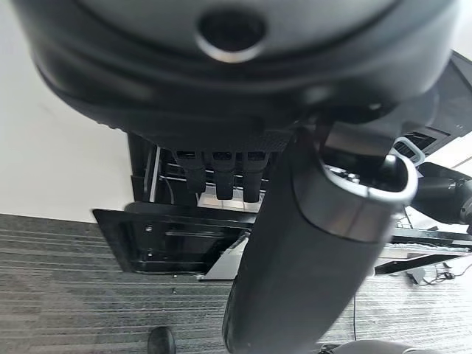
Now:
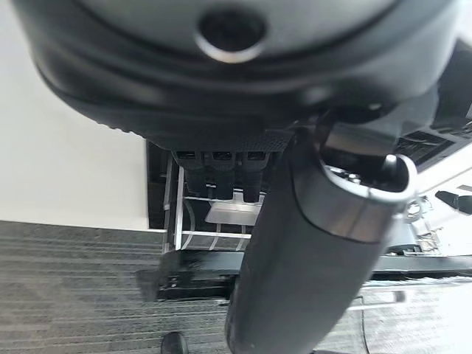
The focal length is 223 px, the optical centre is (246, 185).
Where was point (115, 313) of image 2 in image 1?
[103, 307]
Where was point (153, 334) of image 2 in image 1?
[140, 328]
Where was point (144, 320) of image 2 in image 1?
[133, 314]
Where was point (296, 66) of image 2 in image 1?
on the gripper
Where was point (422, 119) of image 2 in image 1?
on the gripper
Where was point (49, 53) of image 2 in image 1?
on the gripper
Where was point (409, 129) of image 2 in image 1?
on the gripper
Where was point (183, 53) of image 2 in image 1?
on the gripper
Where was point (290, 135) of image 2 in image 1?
on the gripper
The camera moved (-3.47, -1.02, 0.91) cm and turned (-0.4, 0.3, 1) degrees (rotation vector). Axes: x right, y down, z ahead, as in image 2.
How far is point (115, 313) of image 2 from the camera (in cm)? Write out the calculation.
In image 1: (103, 307)
Lens distortion: small
Without the rotation = (103, 307) rotated by (0.4, -0.3, -1) degrees = (104, 308)
Disparity in x = 104 - 115 = -11 px
Pixels from centre = 104 - 246 = -142 px
Depth = (focal length * move right - pixels from centre * move ahead) / disparity = (223 * (-3.47) - (-142) * 0.91) / (-11) = (-773.81 - (-129.22)) / (-11) = -644.59 / (-11) = 58.6 cm
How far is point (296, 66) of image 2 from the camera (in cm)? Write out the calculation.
In image 1: it moves with the camera, so can't triangulate
Estimated depth: about 5.3 cm
